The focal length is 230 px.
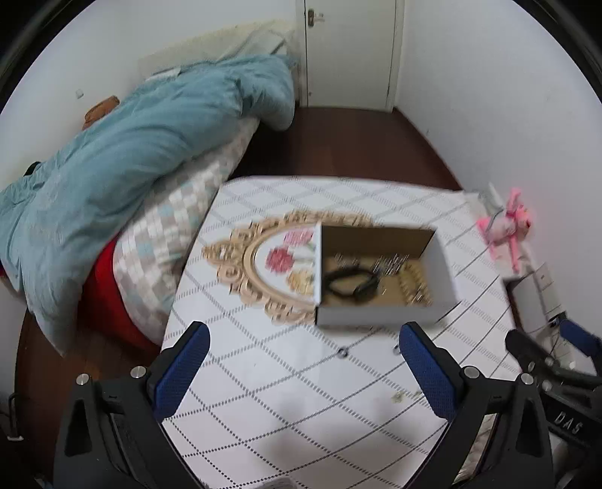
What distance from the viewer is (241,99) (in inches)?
23.16

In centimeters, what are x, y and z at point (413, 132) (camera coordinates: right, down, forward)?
(94.7, -103.4, 159.3)

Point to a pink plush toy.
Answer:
(506,226)

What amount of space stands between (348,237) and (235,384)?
0.823 feet

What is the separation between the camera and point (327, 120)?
1729mm

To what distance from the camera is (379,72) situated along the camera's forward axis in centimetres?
158.8

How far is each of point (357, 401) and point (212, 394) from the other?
181 mm

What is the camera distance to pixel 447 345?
262 mm

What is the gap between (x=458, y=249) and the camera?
358 millimetres

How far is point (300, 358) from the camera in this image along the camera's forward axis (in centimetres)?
26.8

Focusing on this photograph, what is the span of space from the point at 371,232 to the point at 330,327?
0.141 meters

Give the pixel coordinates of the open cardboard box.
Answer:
(380,278)

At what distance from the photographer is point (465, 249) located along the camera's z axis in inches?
14.11

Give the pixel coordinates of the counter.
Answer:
(301,413)

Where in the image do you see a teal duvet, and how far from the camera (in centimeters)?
(131, 150), 31.5 centimeters

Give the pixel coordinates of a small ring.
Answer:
(342, 353)

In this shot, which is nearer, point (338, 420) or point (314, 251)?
point (338, 420)

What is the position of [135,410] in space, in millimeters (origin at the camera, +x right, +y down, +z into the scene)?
(-49, 46, 42)

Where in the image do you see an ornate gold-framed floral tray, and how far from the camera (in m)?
[271,263], 0.353 m

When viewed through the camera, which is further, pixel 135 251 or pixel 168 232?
pixel 168 232

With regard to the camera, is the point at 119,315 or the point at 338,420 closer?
the point at 338,420

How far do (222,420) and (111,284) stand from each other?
11.84 inches

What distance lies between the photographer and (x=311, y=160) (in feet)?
4.343
